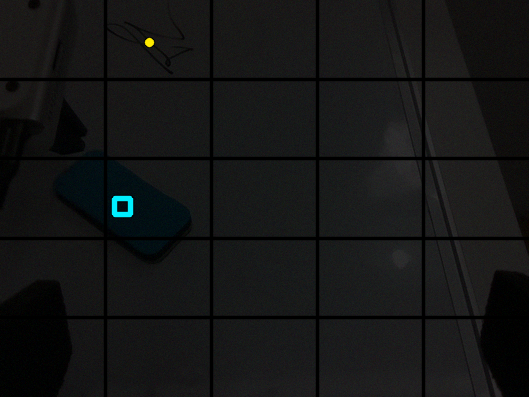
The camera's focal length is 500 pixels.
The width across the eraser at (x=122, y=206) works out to 5.2 cm.
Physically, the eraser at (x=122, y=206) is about 11.2 cm in length.
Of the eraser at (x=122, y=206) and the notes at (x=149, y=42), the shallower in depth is the eraser.
